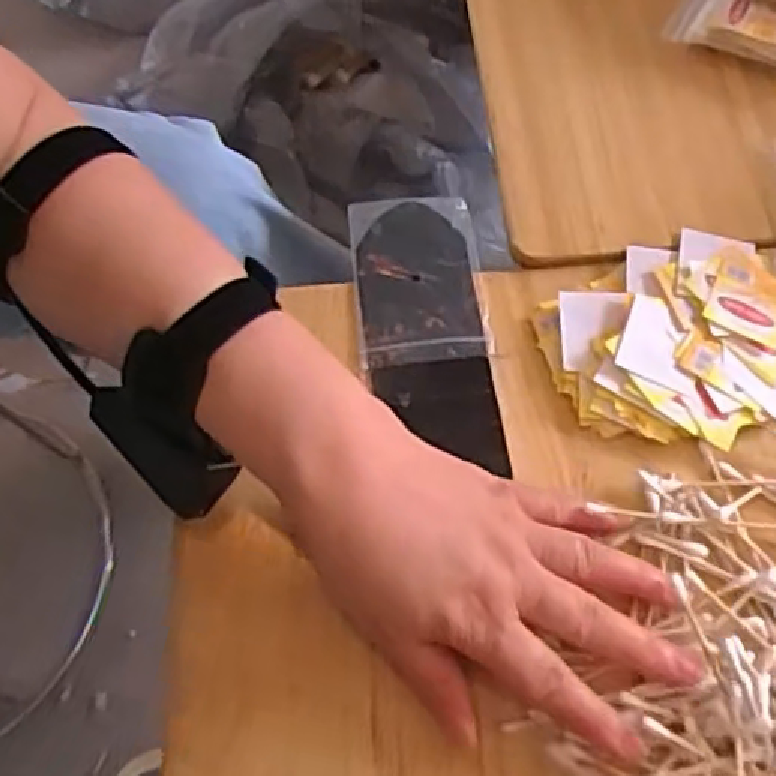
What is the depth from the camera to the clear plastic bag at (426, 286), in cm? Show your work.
Edges: (408, 197), (426, 362)
Physical span parallel to the image plane ~ 8.8 cm
Apparent span = sqrt((426 - 408)**2 + (362 - 197)**2) = 166 px
Focal length ~ 890 px
Depth = focal length * physical span / apparent span = 890 * 8.8 / 166 = 47.2 cm
